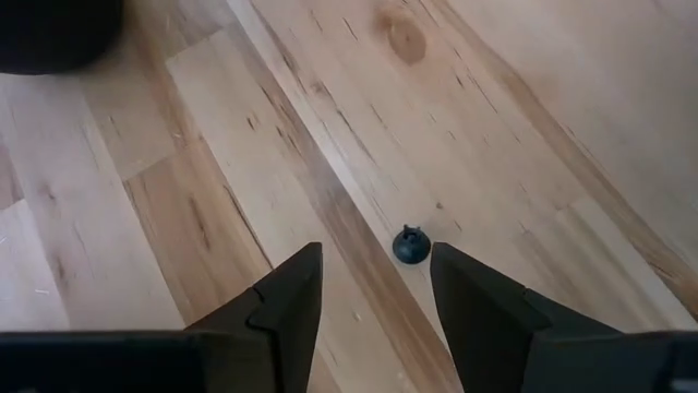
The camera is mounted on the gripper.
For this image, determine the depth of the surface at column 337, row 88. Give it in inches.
Around 6.7 in.
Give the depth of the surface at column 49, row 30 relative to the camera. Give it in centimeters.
15.0 cm.
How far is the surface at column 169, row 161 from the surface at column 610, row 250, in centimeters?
About 19.9 cm.
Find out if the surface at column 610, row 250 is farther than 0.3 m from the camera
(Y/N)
N.
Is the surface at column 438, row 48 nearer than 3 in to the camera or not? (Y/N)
N.
